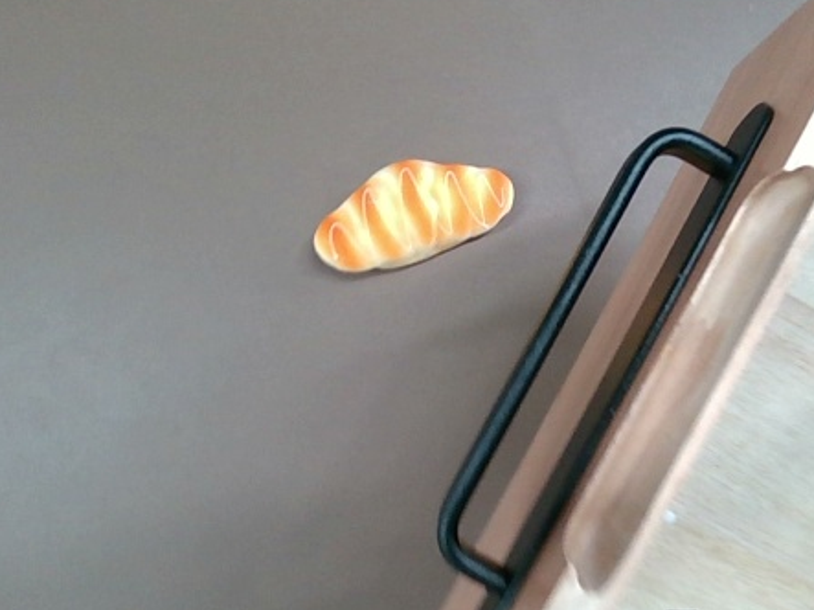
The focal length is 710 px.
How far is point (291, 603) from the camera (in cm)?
49.1
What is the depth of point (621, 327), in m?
0.27
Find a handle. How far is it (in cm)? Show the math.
Position in the image: (724, 162)
Endpoints: (465, 576), (702, 134)
Apparent size = sqrt((702 - 465)^2 + (576 - 134)^2) = 502 px
Physical size ≈ 16.3 cm
Depth = focal length * physical size / apparent size = 710 * 16.3 / 502 = 23.1 cm
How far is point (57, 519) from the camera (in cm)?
47.6
